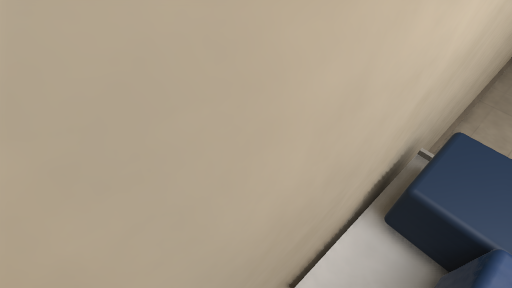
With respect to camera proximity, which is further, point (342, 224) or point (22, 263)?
point (342, 224)

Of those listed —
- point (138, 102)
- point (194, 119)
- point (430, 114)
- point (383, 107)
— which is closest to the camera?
point (138, 102)

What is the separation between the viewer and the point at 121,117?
13.5 centimetres

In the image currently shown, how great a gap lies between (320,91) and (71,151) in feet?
0.686

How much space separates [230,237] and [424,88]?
1.811ft

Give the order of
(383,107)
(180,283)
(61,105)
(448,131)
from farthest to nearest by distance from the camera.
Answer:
(448,131)
(383,107)
(180,283)
(61,105)

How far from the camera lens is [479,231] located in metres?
0.813

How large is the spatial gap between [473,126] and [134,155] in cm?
323.3

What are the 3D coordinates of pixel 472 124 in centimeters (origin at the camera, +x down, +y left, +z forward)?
(-18.2, -201.9, 263.6)

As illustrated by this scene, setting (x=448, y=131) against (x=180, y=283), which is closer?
(x=180, y=283)

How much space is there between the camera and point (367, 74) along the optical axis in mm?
329

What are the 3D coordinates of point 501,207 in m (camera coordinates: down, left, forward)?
(0.193, -0.745, 0.857)

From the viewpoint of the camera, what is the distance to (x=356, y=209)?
3.694 ft

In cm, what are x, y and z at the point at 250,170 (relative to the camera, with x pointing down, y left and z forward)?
(2.5, 0.5, 26.3)

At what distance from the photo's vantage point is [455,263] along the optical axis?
3.026 feet

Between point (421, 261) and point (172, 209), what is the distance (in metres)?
1.100

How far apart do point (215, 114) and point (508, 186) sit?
3.641 feet

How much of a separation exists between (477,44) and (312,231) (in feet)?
2.288

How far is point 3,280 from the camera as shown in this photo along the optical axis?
14.2cm

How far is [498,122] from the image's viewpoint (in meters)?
2.644

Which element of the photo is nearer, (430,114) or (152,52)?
(152,52)

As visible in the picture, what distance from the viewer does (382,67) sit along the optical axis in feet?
1.153

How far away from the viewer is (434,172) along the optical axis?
37.00 inches
